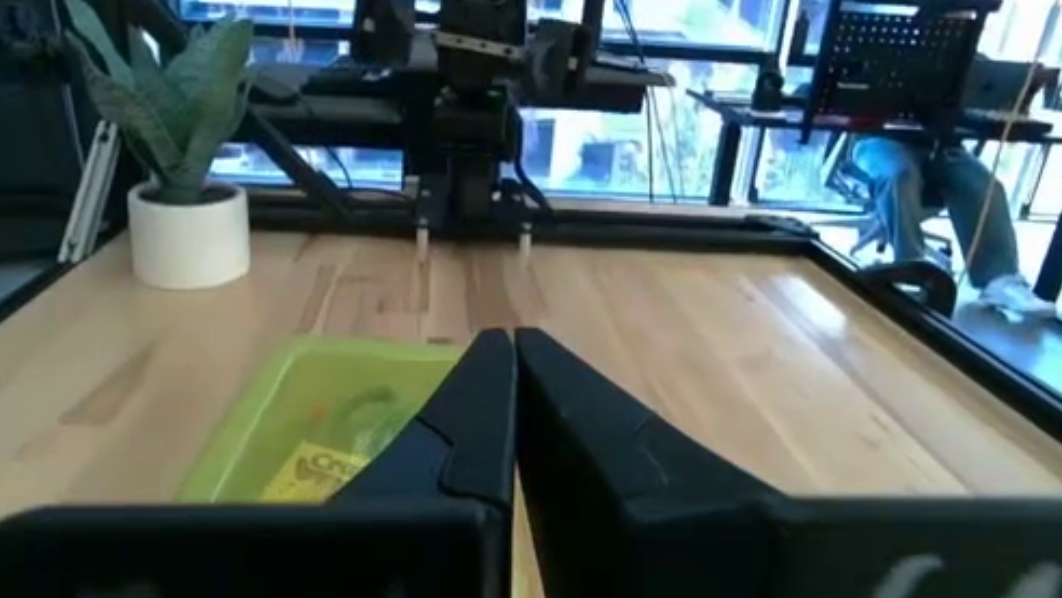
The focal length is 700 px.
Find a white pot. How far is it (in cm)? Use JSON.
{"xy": [188, 238], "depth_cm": 57.3}
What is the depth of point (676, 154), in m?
3.25
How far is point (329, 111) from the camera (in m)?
1.11
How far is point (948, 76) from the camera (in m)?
2.31
